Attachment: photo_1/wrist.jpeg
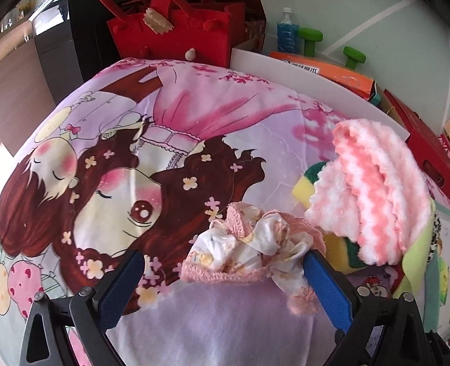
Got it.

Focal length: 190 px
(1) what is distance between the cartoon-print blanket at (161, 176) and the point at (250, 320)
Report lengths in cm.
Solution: 13.2cm
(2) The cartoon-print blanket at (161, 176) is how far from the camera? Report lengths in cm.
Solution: 15.6cm
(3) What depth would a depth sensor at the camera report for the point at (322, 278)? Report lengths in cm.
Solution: 7.7cm
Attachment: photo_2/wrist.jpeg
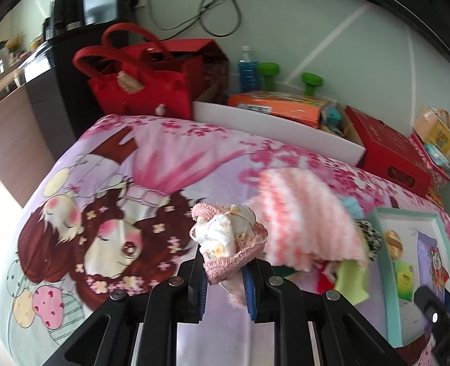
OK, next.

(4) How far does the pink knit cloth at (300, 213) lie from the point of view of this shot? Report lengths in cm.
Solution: 15.7cm
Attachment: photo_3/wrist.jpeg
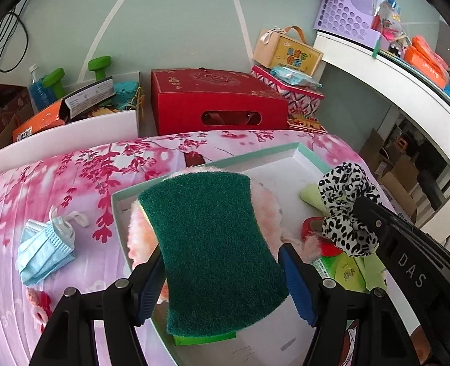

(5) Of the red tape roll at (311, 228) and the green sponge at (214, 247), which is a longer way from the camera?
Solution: the red tape roll
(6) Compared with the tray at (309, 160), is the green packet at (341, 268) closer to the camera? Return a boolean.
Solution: true
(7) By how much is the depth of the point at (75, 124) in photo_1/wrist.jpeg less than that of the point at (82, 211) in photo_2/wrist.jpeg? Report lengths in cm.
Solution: 4.6cm
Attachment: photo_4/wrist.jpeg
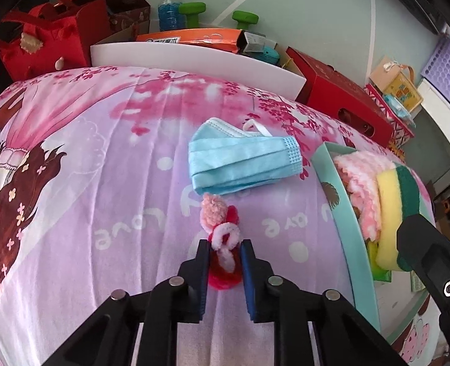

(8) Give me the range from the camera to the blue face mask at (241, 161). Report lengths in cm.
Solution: 13.6cm
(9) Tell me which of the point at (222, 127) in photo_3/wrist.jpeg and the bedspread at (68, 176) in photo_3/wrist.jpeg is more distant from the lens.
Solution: the point at (222, 127) in photo_3/wrist.jpeg
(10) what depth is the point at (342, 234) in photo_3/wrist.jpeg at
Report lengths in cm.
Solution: 13.1cm
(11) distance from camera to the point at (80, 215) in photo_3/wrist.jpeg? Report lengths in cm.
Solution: 16.8cm
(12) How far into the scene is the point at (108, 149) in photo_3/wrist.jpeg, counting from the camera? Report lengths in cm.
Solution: 25.3cm
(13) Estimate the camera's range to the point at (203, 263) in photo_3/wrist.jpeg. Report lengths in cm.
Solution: 9.0cm
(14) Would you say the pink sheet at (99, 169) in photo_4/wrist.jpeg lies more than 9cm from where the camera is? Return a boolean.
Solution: true
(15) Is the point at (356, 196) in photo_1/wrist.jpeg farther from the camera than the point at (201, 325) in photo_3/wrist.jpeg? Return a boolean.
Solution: true
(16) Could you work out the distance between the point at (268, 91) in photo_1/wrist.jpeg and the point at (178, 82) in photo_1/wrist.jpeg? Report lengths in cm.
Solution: 13.6cm
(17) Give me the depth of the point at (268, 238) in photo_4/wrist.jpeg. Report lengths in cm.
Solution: 13.8cm
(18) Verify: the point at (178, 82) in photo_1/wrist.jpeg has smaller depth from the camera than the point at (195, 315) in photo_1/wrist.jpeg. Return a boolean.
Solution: false
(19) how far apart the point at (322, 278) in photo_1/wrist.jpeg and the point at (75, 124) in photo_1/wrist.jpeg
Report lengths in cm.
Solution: 26.9cm
